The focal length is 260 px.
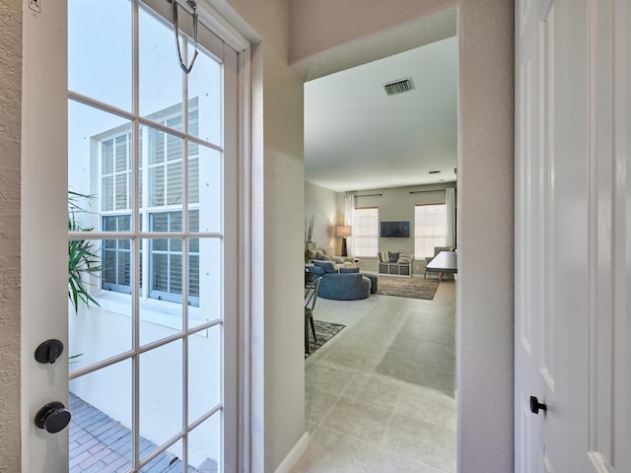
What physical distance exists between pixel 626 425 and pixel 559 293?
0.27 m

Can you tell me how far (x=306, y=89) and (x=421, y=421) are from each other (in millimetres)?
3065

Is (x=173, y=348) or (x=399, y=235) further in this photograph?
(x=399, y=235)

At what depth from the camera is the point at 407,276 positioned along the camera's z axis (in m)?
8.03

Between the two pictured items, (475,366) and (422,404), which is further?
(422,404)

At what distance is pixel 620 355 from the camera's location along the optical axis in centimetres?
34

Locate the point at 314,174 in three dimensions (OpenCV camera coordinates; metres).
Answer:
(-0.04, -1.56, 6.52)

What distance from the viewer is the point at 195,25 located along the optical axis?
101 centimetres

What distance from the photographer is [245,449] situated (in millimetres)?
1281

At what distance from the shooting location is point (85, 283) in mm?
757

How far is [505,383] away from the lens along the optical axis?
0.93 meters

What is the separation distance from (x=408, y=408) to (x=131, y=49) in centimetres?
262

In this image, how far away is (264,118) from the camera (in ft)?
4.13

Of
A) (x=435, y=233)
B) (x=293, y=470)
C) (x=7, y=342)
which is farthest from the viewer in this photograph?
(x=435, y=233)

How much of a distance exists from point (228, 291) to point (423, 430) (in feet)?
5.47

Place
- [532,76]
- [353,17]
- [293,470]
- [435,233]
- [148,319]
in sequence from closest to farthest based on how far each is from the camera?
[532,76] < [148,319] < [353,17] < [293,470] < [435,233]

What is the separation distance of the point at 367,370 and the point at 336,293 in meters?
2.82

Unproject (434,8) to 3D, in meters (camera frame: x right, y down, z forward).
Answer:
(0.49, -0.93, 1.06)

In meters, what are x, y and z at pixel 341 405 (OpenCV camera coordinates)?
(0.21, 1.34, 2.04)

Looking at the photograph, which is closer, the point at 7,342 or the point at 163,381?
the point at 7,342

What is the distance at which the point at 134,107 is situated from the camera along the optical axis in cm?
85

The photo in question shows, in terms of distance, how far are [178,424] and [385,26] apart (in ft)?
6.17

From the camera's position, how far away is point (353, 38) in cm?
123
